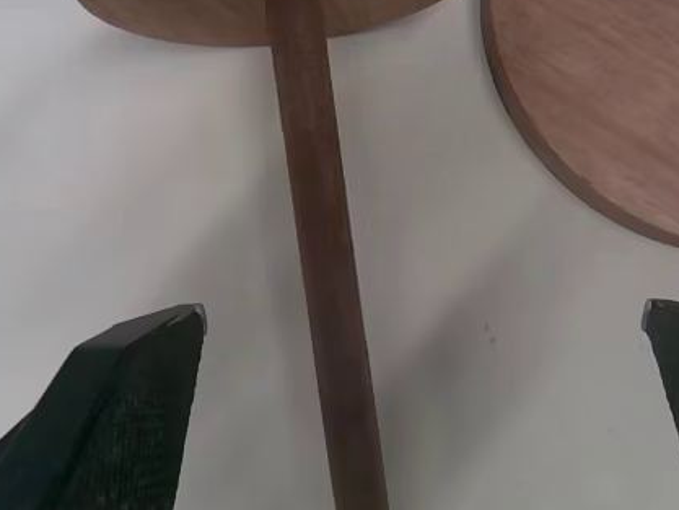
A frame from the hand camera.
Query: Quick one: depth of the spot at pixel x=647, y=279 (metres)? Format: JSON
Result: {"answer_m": 0.174}
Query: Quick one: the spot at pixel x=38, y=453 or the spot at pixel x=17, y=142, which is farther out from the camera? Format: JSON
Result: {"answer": "spot at pixel x=17, y=142"}
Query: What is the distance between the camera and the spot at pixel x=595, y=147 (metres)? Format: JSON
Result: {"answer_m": 0.170}
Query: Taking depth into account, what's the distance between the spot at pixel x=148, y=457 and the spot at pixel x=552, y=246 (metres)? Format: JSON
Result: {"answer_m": 0.131}
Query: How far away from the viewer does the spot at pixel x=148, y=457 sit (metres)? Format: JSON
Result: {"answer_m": 0.079}
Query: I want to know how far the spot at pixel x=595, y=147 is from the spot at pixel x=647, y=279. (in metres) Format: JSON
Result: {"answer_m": 0.040}
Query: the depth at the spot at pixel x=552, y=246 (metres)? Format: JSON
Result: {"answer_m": 0.176}
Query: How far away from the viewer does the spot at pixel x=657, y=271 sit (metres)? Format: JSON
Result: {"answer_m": 0.174}
